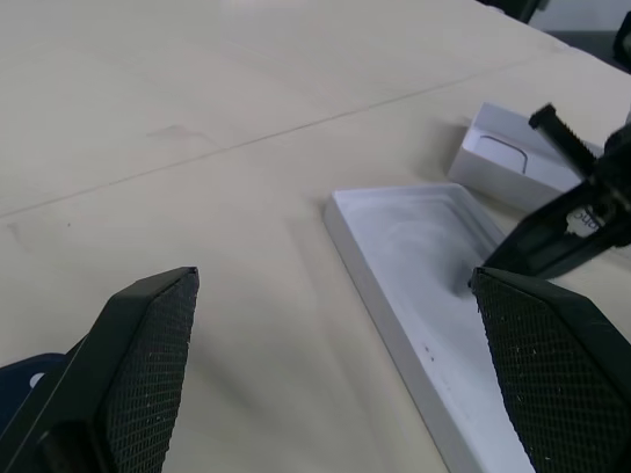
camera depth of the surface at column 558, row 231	22 centimetres
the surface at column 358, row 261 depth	24 centimetres
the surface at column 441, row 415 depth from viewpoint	19 centimetres
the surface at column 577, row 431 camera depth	7 centimetres
